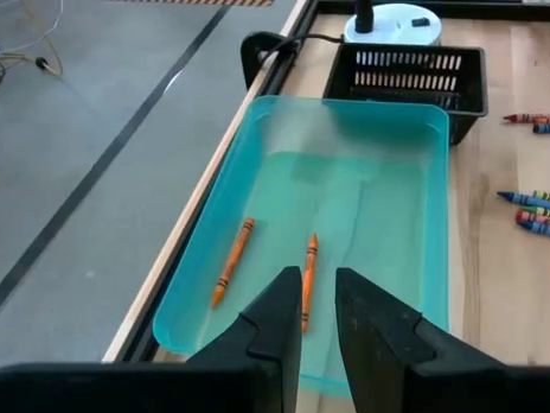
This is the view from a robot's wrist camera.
**Question:** If this photo were flipped vertically, top to bottom, would the red crayon located at <524, 215> be on the left or right side of the orange crayon located at <248, 226>?
A) left
B) right
**Answer:** B)

**Question:** If the picture were mirrored vertically, on which side of the orange crayon located at <248, 226> would the red crayon located at <524, 215> show up, right or left?
A) right
B) left
**Answer:** A)

